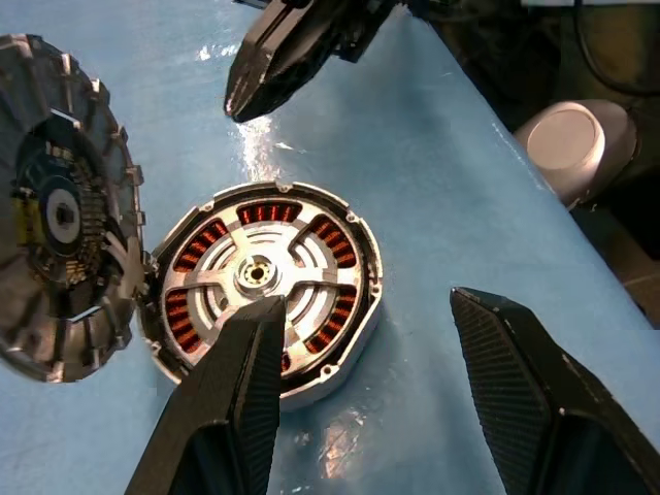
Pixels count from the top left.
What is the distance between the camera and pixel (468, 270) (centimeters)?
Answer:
Estimated at 18.1 cm.
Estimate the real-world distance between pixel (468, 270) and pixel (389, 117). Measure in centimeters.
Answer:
I get 10.8 cm.
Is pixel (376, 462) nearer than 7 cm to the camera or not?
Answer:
no
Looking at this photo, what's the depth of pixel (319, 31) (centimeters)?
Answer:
I'd say 17.0 cm.
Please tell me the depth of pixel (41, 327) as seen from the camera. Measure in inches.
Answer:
Estimated at 3.7 in.
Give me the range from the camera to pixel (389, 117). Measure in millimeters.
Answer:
Estimated at 239 mm.
